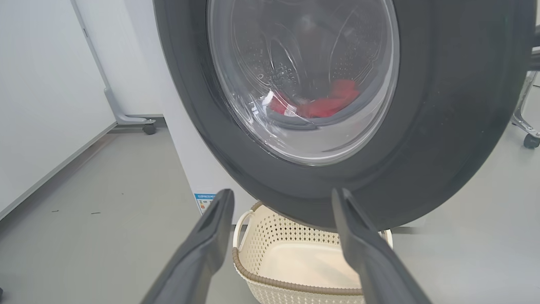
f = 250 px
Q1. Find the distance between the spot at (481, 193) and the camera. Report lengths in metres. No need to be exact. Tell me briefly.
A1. Relative to the camera, the spot at (481, 193) sits at a depth of 0.72 metres.

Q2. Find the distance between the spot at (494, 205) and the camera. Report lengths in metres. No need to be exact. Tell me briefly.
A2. Relative to the camera, the spot at (494, 205) sits at a depth of 0.67 metres.

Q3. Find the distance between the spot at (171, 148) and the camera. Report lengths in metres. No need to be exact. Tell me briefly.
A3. Relative to the camera, the spot at (171, 148) sits at a depth of 1.10 metres.

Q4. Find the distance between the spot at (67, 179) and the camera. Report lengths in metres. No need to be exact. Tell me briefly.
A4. Relative to the camera, the spot at (67, 179) sits at a depth of 0.97 metres.

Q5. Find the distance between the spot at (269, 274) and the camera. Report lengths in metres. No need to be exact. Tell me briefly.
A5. Relative to the camera, the spot at (269, 274) sits at a depth of 0.54 metres.

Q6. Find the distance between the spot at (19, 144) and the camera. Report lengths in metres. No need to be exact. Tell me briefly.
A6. Relative to the camera, the spot at (19, 144) sits at a depth of 0.79 metres.

